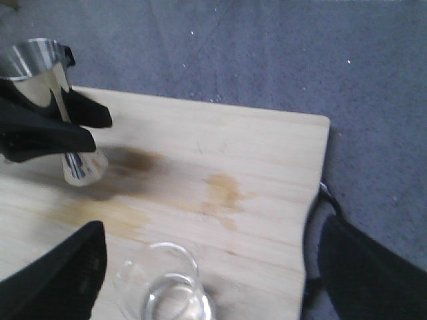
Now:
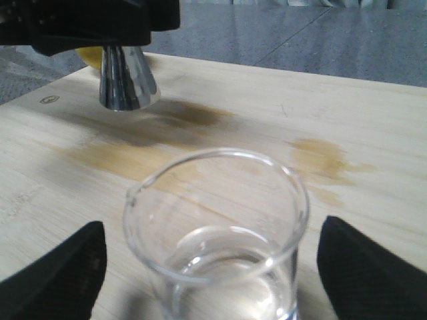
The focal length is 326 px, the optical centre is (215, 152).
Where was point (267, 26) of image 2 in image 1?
[181, 31]
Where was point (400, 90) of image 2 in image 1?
[277, 117]
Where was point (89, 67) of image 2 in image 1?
hidden
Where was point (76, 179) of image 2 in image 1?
[62, 237]
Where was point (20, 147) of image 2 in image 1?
[7, 214]
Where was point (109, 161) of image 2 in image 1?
[81, 217]
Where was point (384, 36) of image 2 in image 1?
[276, 39]
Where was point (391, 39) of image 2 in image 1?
[281, 43]
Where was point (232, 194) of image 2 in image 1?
[171, 231]
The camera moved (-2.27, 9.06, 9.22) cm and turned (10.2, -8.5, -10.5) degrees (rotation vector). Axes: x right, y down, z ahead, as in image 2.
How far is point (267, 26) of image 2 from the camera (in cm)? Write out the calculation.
In image 1: (181, 31)
Lens distortion: small
Without the rotation = (181, 31) rotated by (-10.2, 8.5, 10.5) degrees = (246, 94)
Parallax in y = 94 - 26 = 68 px
Pixels from centre = 94 - 152 = -58 px
Depth = (focal length * move down - pixels from centre * move ahead) / parallax = (326 * 9.06 - (-58) * 9.22) / 68 = (2953.56 - (-534.76)) / 68 = 3488.32 / 68 = 51.3 cm
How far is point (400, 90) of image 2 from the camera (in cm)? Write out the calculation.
In image 1: (277, 117)
Lens distortion: small
Without the rotation = (277, 117) rotated by (-10.2, 8.5, 10.5) degrees = (329, 192)
Parallax in y = 192 - 90 = 102 px
Pixels from centre = 192 - 152 = 40 px
Depth = (focal length * move down - pixels from centre * move ahead) / parallax = (326 * 9.06 - 40 * 9.22) / 102 = (2953.56 - 368.8) / 102 = 2584.76 / 102 = 25.3 cm
